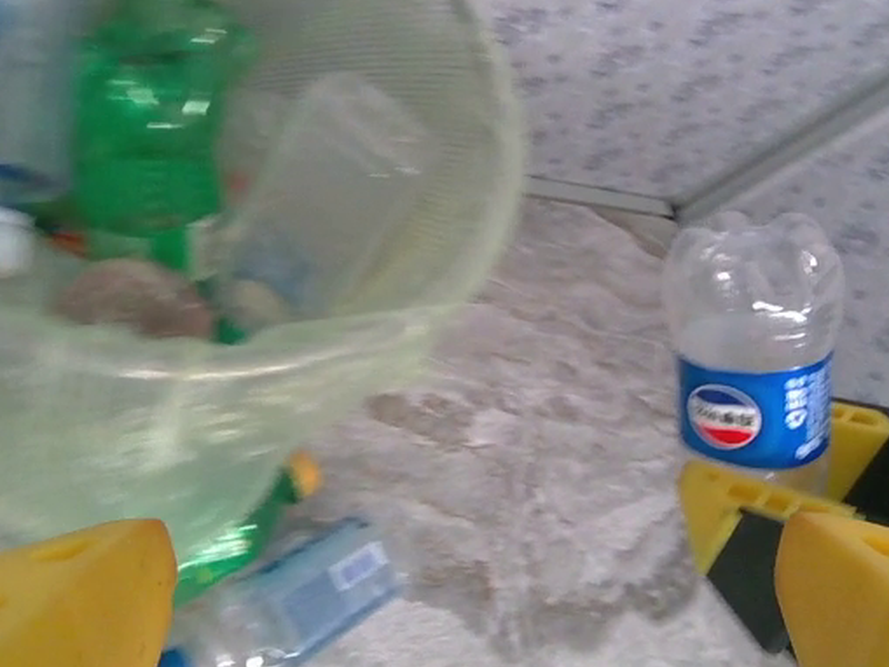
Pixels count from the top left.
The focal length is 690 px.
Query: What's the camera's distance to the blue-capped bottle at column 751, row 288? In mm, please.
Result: 247mm
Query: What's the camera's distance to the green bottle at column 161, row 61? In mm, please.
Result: 259mm
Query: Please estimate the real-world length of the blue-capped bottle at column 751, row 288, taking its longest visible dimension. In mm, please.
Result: 93mm
